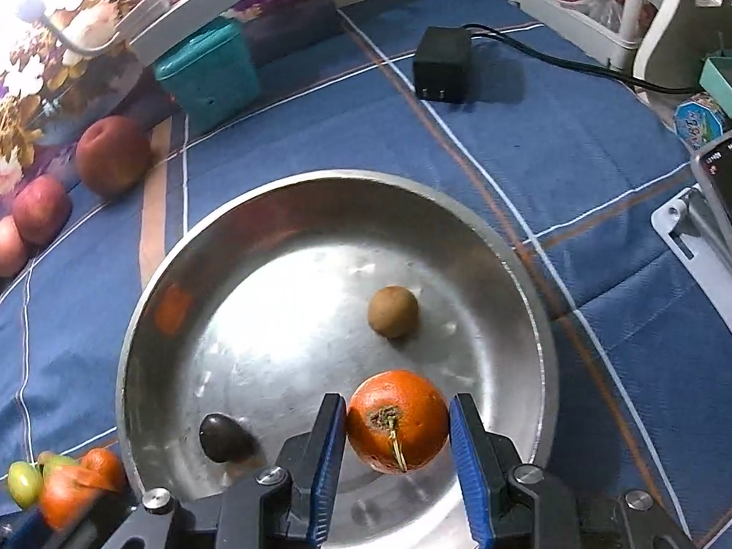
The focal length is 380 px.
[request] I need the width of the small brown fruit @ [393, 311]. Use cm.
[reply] 2.5
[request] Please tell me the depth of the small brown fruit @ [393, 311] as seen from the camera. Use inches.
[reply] 7.0
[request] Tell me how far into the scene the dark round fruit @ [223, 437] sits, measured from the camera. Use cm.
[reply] 16.8
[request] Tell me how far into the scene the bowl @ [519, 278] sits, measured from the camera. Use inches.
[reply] 6.5
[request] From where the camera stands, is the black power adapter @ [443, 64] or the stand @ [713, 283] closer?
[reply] stand
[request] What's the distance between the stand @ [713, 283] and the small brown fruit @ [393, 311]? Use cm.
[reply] 20.5
